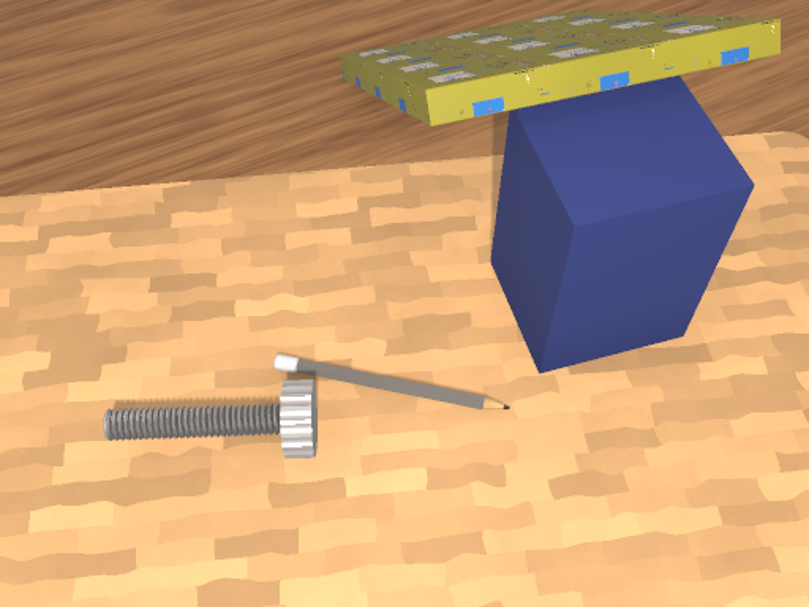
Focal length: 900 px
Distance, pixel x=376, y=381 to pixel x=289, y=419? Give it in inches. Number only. 2.4
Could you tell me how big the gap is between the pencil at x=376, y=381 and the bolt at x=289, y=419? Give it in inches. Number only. 0.6
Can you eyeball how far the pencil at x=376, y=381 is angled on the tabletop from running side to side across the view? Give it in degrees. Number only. 13
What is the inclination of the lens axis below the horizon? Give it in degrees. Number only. 55
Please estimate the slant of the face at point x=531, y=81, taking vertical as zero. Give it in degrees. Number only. 35
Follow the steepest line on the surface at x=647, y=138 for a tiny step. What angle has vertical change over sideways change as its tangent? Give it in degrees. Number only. 0
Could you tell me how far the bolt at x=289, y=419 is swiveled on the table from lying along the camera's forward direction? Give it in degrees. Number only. 88
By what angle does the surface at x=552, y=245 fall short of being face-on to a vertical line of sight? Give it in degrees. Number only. 90
